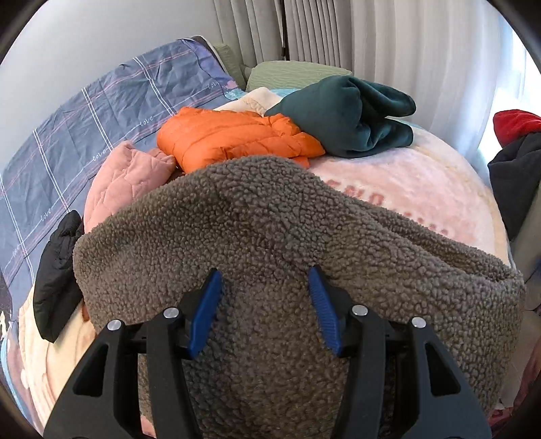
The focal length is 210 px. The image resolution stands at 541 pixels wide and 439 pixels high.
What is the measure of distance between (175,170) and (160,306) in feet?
0.824

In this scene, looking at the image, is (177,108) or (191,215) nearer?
(191,215)

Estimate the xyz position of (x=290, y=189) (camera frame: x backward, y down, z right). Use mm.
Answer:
(-132, -20, 14)

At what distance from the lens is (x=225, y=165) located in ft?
0.447

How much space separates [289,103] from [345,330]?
1.367 ft

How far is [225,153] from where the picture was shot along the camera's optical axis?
0.854ft

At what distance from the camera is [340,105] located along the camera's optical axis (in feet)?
0.918

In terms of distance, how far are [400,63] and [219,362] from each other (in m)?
1.147

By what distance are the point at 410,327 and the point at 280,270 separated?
3.08 inches

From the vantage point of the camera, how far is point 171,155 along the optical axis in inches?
11.75

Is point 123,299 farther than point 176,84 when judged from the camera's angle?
No

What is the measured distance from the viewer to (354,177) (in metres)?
0.308

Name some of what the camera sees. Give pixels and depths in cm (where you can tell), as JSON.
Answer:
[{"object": "pink blanket", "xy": [423, 182], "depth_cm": 27.5}, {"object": "dark green garment", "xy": [348, 115], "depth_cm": 28.6}, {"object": "blue plaid sheet", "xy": [85, 118]}, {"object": "brown fleece garment", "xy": [271, 236], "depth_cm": 12.6}, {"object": "folded orange puffer jacket", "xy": [230, 135], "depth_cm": 27.7}]

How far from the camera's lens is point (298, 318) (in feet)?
0.330

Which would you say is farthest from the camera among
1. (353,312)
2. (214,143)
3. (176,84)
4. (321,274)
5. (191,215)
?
(176,84)

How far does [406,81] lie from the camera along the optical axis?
649mm

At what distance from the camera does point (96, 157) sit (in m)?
0.622

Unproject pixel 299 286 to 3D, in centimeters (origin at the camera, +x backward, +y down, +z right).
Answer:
(-11.5, 3.7, 1.7)
